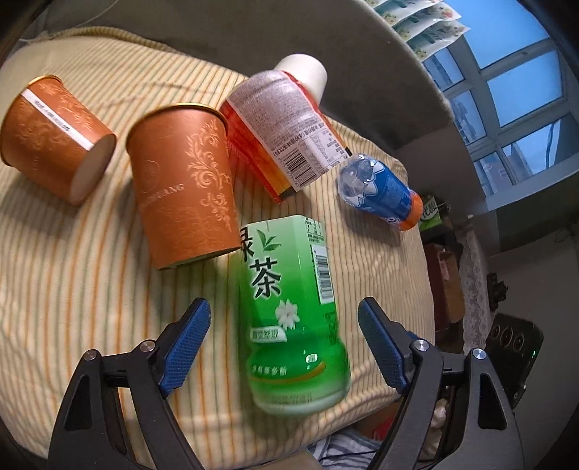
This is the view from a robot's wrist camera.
Question: Sweeping upward from the bottom border of the picture, would the blue bottle at (x=380, y=191) be reached after the white cap at (x=307, y=74)?
Answer: no

Question: Would the green tea bottle at (x=289, y=307) need a longer hook than the blue bottle at (x=380, y=191) to pull it in to the camera?
Answer: no

Question: Which way do you tap the green tea bottle at (x=289, y=307), right or left in this view, to open the gap between it and the blue bottle at (x=380, y=191)?
Answer: left

Question: Would moving the blue bottle at (x=380, y=191) rightward in the camera view bring it horizontally closer to the green tea bottle at (x=289, y=307)?
Answer: no

